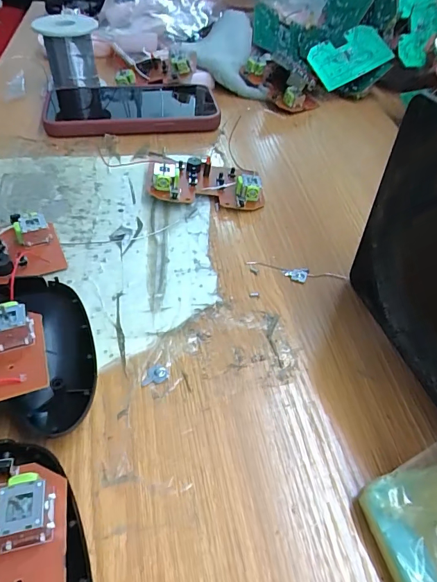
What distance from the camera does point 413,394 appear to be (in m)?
0.207

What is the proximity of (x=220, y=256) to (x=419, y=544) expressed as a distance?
0.184 m

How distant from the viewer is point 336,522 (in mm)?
166

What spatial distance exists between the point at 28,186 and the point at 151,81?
0.685 feet

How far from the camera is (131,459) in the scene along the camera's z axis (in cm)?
17.9

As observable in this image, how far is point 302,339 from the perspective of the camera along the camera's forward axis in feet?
0.750

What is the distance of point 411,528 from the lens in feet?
0.494

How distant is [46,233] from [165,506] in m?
0.183

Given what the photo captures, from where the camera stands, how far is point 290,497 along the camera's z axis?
171 millimetres

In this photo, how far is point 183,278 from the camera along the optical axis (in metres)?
0.253

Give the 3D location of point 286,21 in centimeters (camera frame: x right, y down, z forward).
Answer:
(8.6, -34.3, 51.0)

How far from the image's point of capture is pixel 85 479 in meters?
0.172

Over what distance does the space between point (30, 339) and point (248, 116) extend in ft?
1.072

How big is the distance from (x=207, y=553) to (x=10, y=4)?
1.737 m

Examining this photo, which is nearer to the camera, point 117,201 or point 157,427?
point 157,427

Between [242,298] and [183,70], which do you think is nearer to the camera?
[242,298]

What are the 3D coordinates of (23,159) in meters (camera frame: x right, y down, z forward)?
(-0.164, -0.111, 0.338)

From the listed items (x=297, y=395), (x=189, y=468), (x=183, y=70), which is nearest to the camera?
(x=189, y=468)

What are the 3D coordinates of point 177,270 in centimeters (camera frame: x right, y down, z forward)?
(-2.6, -1.3, 25.7)

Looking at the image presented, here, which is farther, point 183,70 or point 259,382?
point 183,70

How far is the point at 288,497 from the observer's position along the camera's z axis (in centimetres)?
17.1

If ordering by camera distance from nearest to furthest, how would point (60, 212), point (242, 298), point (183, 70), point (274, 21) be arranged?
point (242, 298), point (60, 212), point (183, 70), point (274, 21)

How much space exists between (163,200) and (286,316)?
129 millimetres
